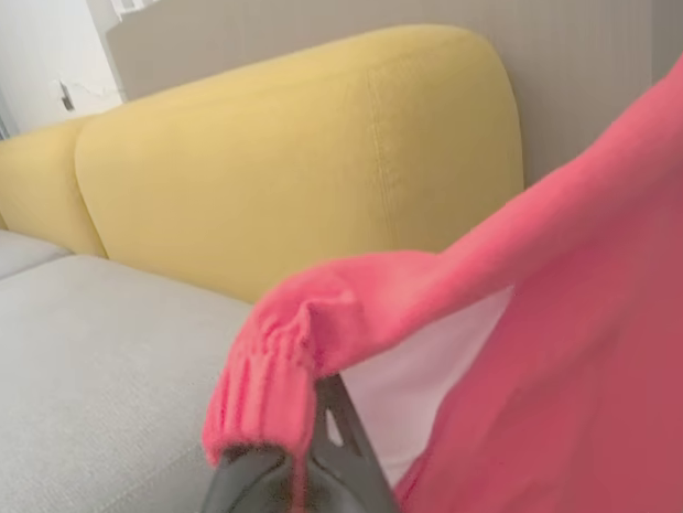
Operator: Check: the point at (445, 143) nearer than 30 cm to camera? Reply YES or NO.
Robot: NO
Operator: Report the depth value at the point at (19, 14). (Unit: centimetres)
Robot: The camera sees the point at (19, 14) at a depth of 208.0 cm.
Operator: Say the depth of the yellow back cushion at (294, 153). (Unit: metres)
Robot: Looking through the camera, the yellow back cushion at (294, 153) is about 0.718 m away.
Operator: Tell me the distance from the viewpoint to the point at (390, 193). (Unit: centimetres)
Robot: Relative to the camera, the point at (390, 193) sits at a depth of 65.6 cm.
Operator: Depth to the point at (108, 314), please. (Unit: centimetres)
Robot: The estimated depth of the point at (108, 314) from the camera is 88.2 cm.
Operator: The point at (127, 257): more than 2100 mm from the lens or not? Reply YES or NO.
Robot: NO
